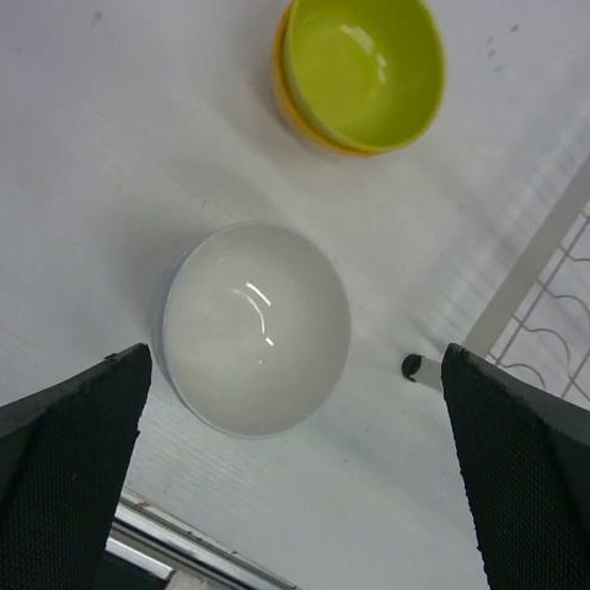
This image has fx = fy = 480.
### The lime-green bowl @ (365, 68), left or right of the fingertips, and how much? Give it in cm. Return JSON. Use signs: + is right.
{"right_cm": 4.4}

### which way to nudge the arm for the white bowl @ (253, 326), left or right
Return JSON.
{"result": "left"}

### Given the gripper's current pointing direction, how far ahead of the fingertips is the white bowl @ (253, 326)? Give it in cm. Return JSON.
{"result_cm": 13.8}

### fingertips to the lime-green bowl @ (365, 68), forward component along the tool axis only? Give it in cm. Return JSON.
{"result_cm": 26.2}

